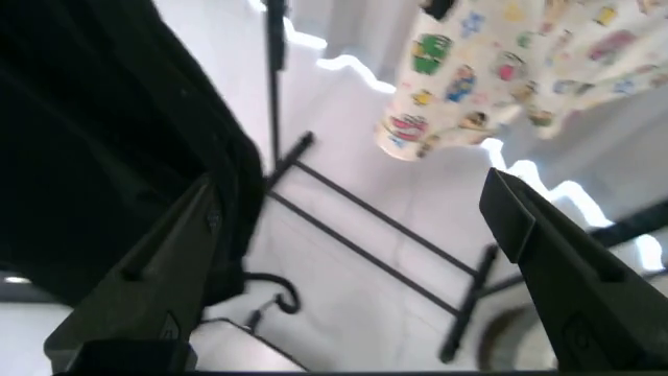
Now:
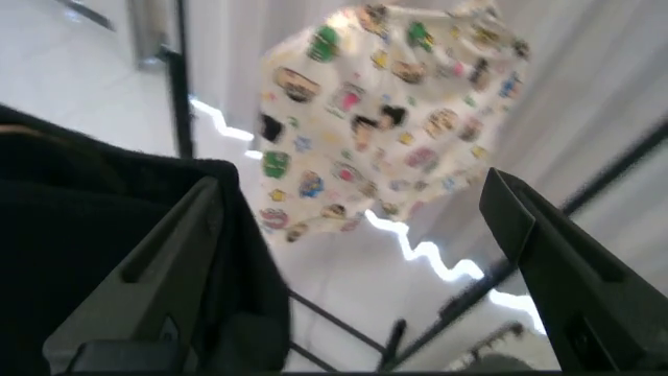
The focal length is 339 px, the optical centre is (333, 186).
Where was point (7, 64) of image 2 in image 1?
out of view
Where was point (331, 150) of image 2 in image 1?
[504, 34]
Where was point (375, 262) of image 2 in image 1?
[465, 183]
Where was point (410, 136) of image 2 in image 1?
[614, 11]
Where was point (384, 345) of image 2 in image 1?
[475, 268]
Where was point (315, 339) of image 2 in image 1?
[403, 258]
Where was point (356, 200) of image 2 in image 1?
[502, 106]
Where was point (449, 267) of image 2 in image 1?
[549, 188]
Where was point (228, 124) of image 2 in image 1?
[296, 28]
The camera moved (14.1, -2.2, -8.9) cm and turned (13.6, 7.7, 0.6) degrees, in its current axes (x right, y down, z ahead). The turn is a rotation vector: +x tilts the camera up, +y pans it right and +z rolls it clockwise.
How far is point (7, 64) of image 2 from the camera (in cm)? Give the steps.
Same point in image 1: out of view, so can't triangulate
Depth by eye: about 146.6 cm
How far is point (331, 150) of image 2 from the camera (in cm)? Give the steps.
Same point in image 1: (504, 34)
Lens distortion: small
Corrected for the turn = (504, 34) rotated by (-13.6, -7.7, -0.6) degrees = (439, 127)
Parallax in x = 439 - 331 = 108 px
Pixels from centre = 439 - 333 = 106 px
Depth = (focal length * move right - pixels from centre * move ahead) / parallax = (339 * 14.1 - 106 * (-8.9)) / 108 = (4779.9 - (-943.4)) / 108 = 5723.3 / 108 = 53.0 cm
